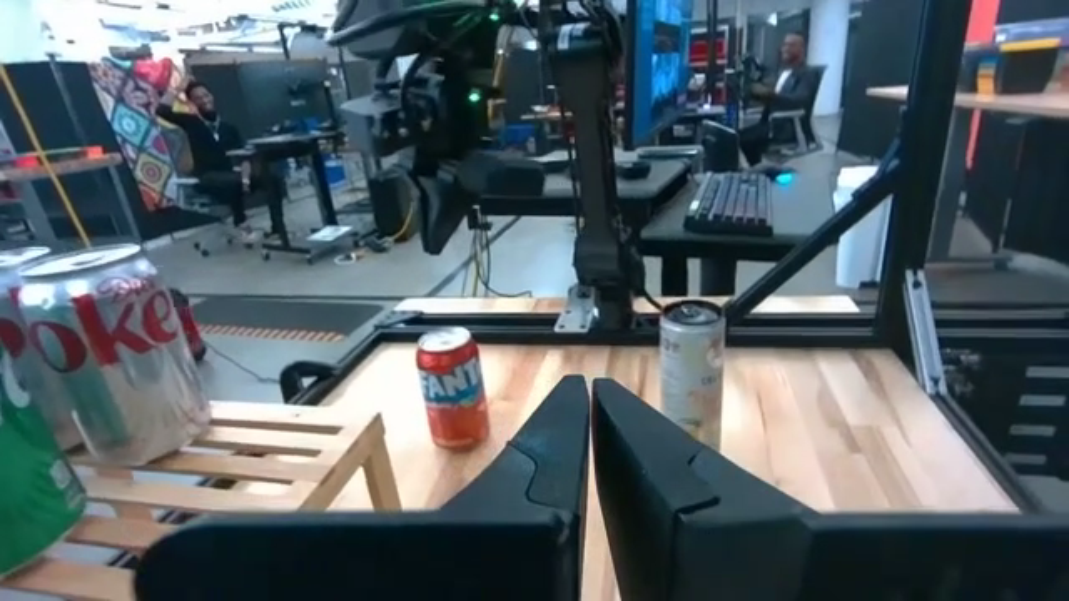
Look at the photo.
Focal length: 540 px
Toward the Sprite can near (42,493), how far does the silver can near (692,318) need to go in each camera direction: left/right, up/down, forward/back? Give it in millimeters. 366 mm left; 77 mm down; 226 mm back
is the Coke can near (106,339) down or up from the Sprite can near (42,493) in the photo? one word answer up
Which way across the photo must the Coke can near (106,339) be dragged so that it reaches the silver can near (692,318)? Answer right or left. right
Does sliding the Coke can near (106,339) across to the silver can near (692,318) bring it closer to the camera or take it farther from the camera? farther
